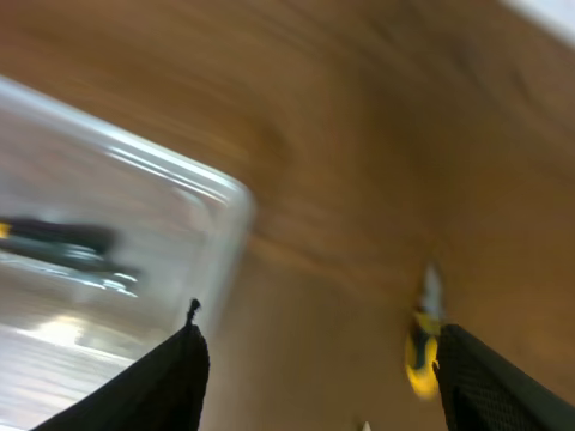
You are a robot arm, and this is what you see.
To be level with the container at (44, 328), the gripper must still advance 17.1 cm.
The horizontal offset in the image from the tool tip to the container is 22.3 cm left.
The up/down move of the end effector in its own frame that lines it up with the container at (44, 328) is 14.2 cm down.
